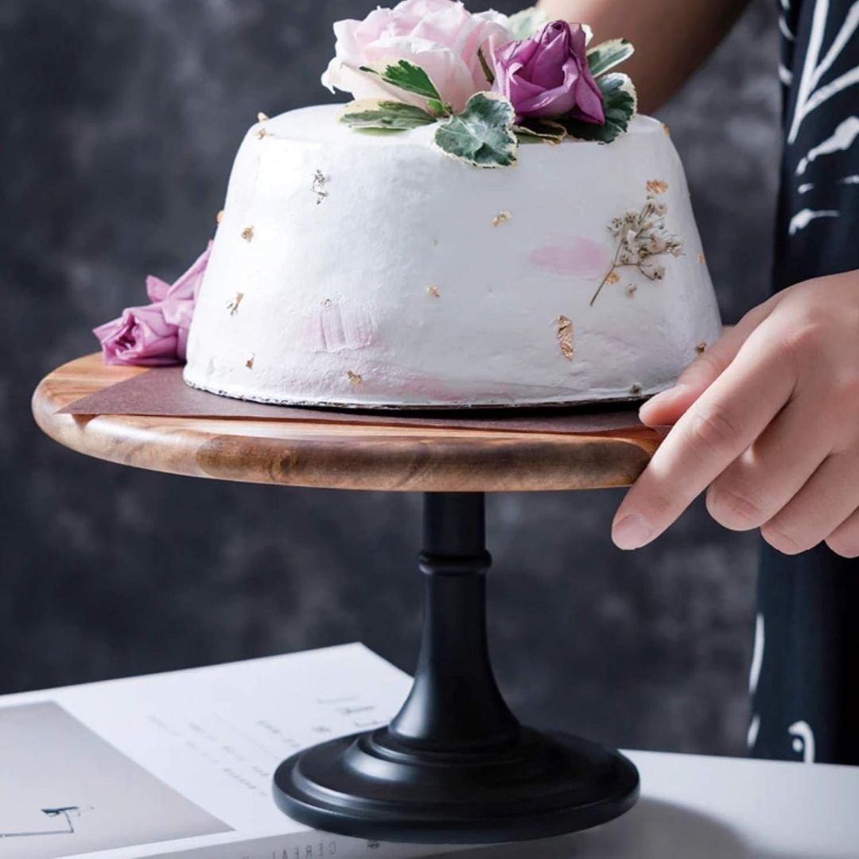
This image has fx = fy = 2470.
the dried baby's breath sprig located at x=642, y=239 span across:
27 mm.
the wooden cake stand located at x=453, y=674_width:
234 mm.
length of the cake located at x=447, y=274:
169 mm.
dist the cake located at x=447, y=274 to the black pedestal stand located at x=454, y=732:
173 mm.
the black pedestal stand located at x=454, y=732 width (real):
126 mm.
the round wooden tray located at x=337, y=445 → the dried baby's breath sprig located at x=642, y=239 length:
165 mm.
